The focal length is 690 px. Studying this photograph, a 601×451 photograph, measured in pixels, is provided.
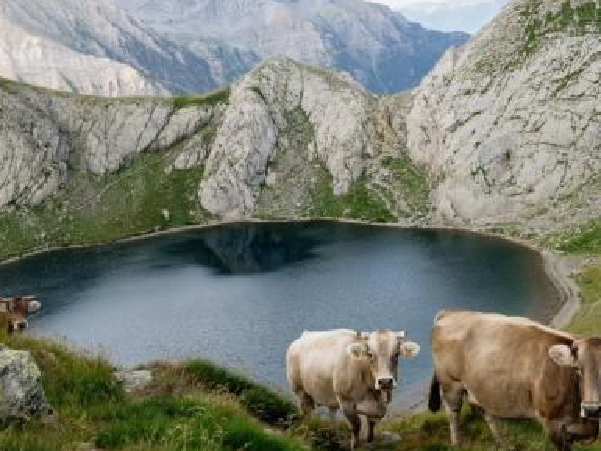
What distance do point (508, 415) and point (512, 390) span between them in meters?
0.72

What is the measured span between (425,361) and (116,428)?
53.9m

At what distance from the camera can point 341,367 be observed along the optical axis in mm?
18227

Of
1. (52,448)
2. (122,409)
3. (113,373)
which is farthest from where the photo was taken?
(113,373)

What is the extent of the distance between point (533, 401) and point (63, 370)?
9.80 m

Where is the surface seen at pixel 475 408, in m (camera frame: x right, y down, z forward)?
(4.63, 4.81, 18.46)

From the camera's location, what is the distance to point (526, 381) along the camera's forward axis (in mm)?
15264

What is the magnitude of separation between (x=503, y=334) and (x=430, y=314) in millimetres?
62471

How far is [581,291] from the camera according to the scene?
77.0 meters

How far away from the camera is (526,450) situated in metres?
15.2

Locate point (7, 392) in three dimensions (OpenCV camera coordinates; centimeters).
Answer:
(-438, 249, 1061)

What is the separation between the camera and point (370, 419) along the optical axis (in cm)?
1772

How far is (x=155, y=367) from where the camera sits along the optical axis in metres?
17.4

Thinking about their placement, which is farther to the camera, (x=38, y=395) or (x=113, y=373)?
(x=113, y=373)

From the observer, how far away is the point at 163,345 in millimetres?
73436

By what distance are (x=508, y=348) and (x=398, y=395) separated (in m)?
39.7

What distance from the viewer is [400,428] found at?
21177 millimetres

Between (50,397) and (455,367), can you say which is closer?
(50,397)

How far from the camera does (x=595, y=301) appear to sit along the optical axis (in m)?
71.1

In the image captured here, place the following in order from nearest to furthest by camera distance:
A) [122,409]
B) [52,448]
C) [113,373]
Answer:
[52,448] < [122,409] < [113,373]

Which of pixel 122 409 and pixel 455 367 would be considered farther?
pixel 455 367

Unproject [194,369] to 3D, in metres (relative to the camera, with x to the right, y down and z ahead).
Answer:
(-2.63, 3.56, 17.53)

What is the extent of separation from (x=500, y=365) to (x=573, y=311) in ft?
193
